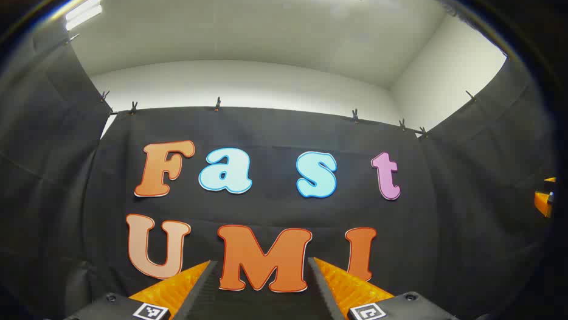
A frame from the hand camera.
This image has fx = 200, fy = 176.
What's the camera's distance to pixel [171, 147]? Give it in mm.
577mm
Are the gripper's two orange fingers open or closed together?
Open, with a gap between them.
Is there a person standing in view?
No, nobody is in view.
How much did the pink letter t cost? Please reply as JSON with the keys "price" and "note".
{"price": null, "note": "The photo doesn't show what the letter cost, so I can't tell."}
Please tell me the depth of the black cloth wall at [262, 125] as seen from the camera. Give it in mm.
654mm
